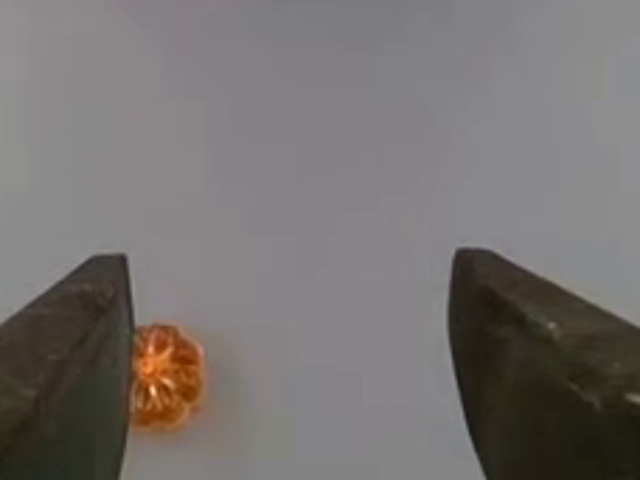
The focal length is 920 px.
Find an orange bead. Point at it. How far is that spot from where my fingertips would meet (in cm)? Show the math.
Where the fingertips would meet: at (281, 311), depth ≈ 10.9 cm
Orange bead: at (164, 352), depth ≈ 20.1 cm
Ahead = object depth − fingertip depth = 20.1 − 10.9 = 9.2 cm
Right of the fingertips ≈ -1.7 cm
Down from the fingertips ≈ 2.5 cm
Total distance = √(ahead² + right² + down²) = √(9.2² + (-1.7)² + 2.5²) = 9.7 cm
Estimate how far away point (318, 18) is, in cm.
24.5
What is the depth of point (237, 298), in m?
0.213
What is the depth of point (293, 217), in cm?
22.1
